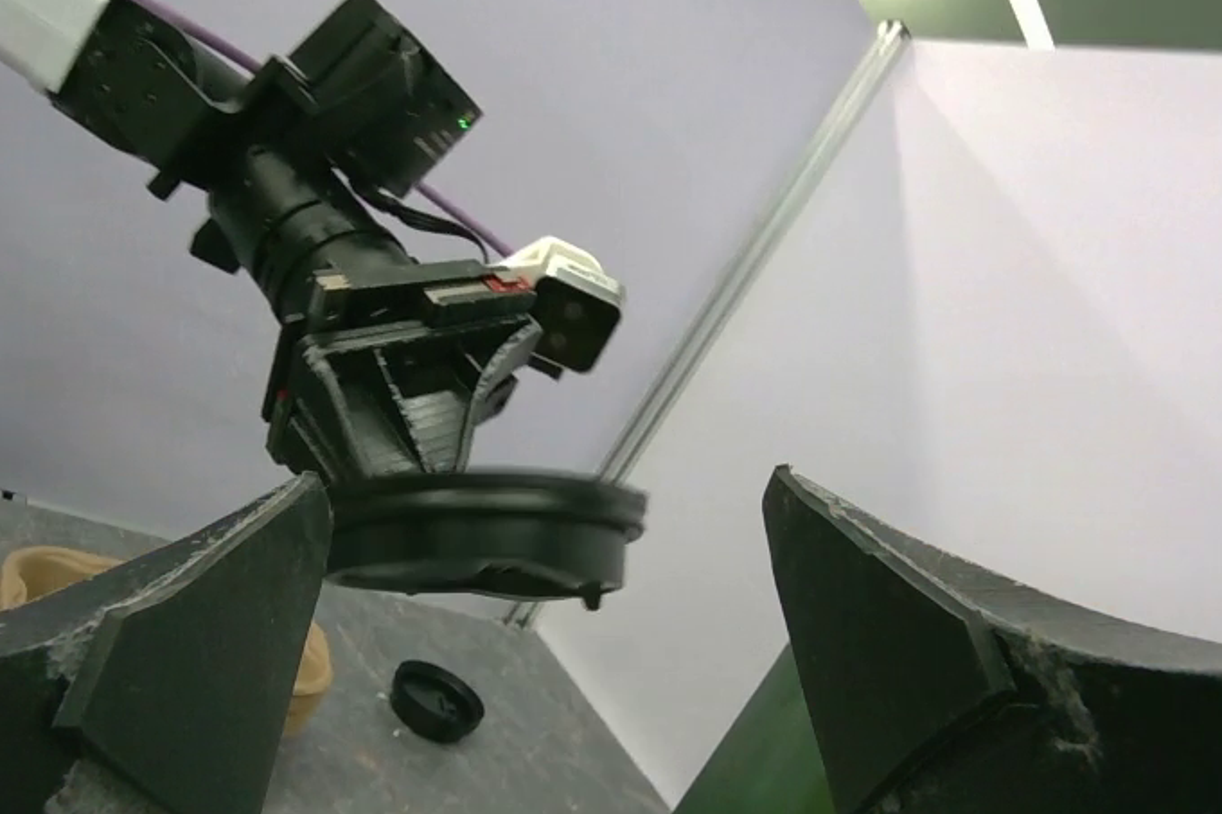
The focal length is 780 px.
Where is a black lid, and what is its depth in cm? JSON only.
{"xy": [437, 705], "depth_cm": 71.3}
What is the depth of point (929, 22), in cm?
247.2
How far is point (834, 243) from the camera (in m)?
0.979
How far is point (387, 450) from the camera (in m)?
0.251
